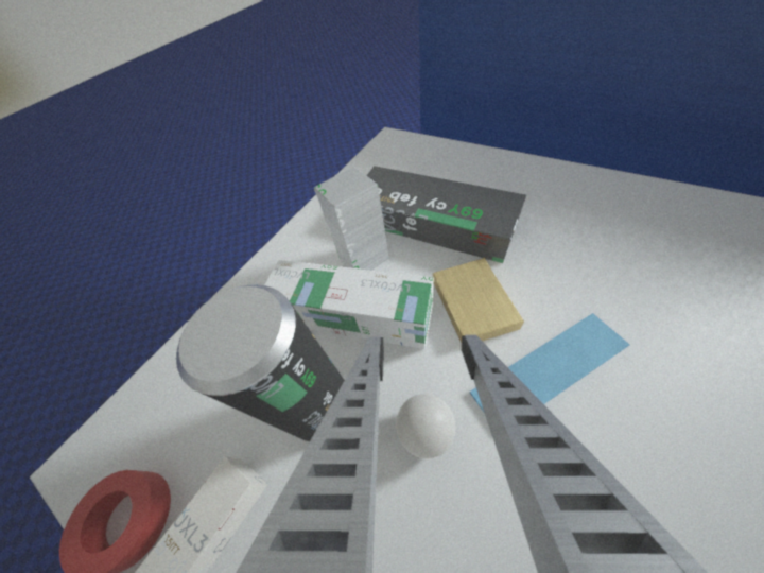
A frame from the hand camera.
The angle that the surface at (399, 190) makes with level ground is 0°.
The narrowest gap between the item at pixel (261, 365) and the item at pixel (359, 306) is 0.04 metres.
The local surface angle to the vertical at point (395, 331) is 0°.
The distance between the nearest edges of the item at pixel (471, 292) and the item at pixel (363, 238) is 0.05 metres.
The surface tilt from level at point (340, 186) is 0°.
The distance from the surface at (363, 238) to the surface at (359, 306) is 0.07 metres.
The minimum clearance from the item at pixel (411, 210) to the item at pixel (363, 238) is 0.02 metres.
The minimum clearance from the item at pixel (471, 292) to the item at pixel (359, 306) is 0.01 metres.
